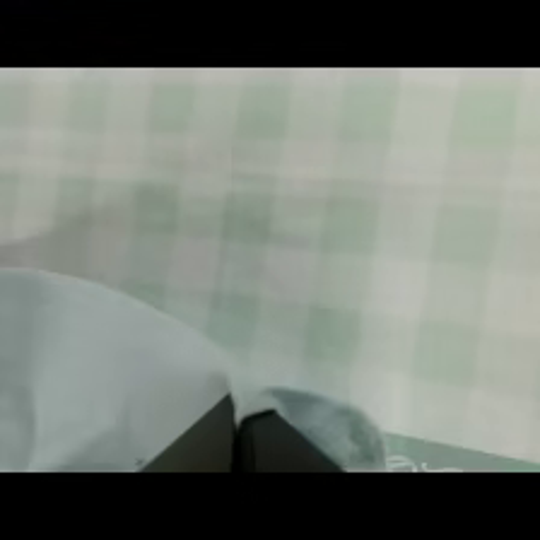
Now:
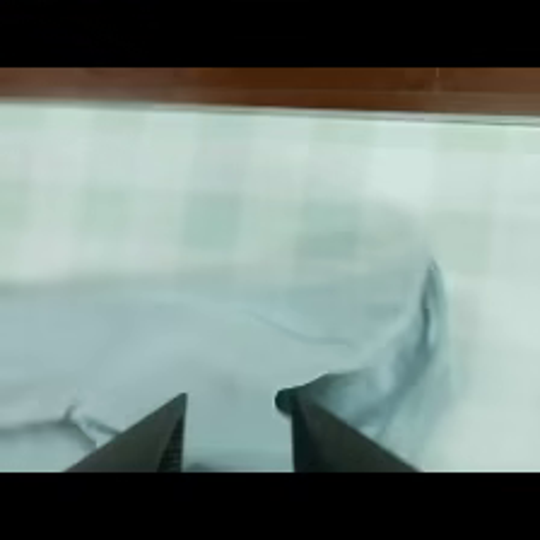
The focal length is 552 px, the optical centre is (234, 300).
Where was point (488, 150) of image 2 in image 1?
out of view
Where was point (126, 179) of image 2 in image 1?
out of view
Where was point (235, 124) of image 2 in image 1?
out of view
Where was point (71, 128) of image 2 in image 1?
out of view
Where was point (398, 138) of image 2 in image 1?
out of view
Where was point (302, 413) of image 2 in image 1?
on the gripper
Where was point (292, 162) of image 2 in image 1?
out of view
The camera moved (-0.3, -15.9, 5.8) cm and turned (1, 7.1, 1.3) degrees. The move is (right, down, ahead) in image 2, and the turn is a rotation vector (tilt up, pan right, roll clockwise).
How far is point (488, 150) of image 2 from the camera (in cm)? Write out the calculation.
Match in image 1: out of view, so can't triangulate
Depth by eye ≈ 35.0 cm
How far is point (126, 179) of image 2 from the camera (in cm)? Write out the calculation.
Match in image 1: out of view, so can't triangulate
Depth by eye ≈ 39.6 cm
